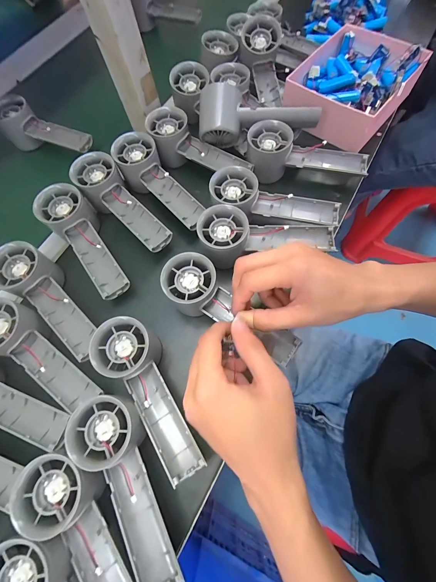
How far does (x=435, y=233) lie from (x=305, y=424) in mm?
1174

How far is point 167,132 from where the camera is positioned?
36.3cm

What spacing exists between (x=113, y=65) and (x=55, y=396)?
39.3 cm

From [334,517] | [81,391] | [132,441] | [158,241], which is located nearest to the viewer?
[132,441]

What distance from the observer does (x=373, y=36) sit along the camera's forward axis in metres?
0.396

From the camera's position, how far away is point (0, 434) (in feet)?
0.831

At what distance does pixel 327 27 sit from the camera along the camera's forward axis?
46.6 cm

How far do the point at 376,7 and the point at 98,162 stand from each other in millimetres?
559

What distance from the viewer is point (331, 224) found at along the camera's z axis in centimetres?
31.4

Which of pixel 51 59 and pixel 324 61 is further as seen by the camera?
pixel 51 59

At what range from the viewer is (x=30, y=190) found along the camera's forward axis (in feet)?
1.515

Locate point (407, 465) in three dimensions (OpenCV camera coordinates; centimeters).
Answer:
(21.3, 19.7, 29.7)

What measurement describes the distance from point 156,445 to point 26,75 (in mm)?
730

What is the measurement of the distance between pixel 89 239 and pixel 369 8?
2.002ft

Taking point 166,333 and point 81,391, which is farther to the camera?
point 166,333

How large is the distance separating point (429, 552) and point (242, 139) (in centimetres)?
51.5

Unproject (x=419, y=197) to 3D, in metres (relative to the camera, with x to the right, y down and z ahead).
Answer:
(0.592, -0.275, 0.775)

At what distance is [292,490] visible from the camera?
0.183 m

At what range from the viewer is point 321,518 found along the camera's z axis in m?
0.362

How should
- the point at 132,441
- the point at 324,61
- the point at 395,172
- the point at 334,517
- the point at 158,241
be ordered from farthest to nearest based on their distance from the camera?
the point at 395,172 > the point at 324,61 > the point at 334,517 > the point at 158,241 > the point at 132,441

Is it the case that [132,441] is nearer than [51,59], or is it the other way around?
[132,441]

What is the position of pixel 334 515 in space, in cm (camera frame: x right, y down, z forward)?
(15.8, 30.3, 35.7)

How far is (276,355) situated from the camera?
10.55 inches
